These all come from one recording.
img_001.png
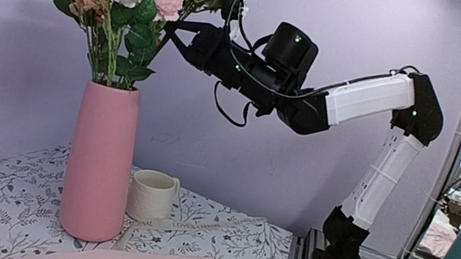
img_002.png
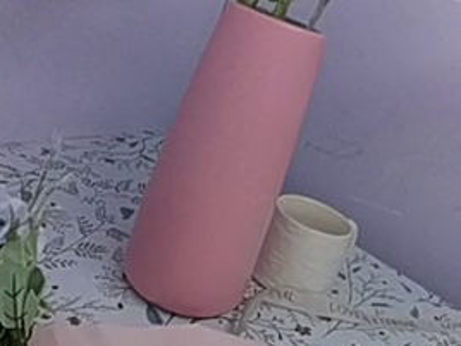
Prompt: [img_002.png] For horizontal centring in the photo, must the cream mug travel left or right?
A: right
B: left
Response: B

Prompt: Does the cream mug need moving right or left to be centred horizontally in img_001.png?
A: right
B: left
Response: A

